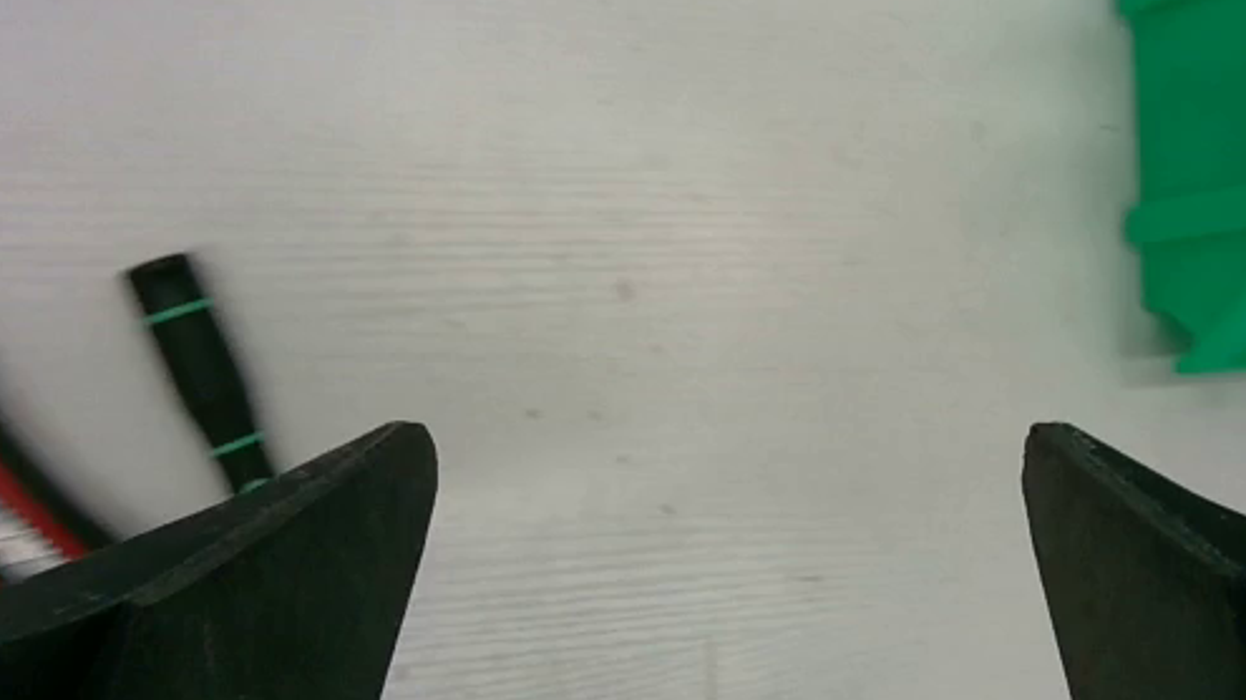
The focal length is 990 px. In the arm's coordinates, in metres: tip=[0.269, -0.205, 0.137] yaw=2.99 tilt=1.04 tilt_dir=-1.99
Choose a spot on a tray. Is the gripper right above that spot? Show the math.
Tray: at (1212, 21)
Going straight down, the gripper lands at: (538, 438)
Offset right in the picture ≈ 0.224 m
Offset up in the picture ≈ 0.144 m
Picture right, in the arm's axes = (cos(yaw), sin(yaw)) = (cos(2.99), sin(2.99)) = (-0.989, 0.151)
Picture up, in the arm's axes = (-sin(yaw), cos(yaw)) = (-0.151, -0.989)
Move = offset right × picture right + offset up × picture up = 0.224 × (-0.989, 0.151) + 0.144 × (-0.151, -0.989) = (-0.243, -0.109) m
New position = tip + move = (0.269, -0.205) + (-0.243, -0.109) = (0.026, -0.314) m
Length of the move = √((-0.243)² + (-0.109)²) = 0.266 m
Lined up (within 0.02 m)? 0.266 ≥ 0.02, so no
